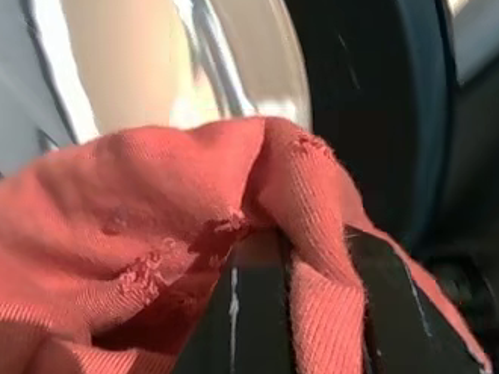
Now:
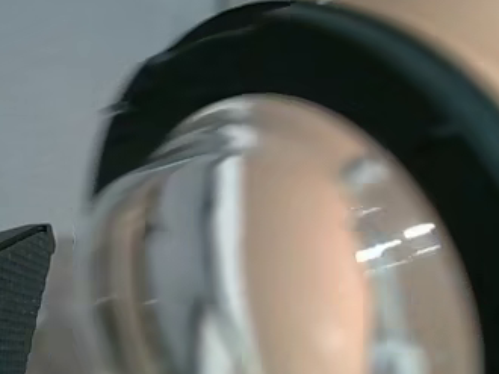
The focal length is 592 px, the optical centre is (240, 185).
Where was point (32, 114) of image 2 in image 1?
out of view
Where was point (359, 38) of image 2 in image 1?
out of view
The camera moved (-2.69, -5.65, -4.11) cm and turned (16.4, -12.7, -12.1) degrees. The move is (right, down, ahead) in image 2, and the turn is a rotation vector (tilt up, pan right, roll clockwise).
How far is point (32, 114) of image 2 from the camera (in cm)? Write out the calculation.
In image 1: out of view, so can't triangulate
Estimated depth ≈ 101.3 cm
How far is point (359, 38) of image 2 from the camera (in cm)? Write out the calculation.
In image 1: out of view, so can't triangulate
Estimated depth ≈ 31.4 cm
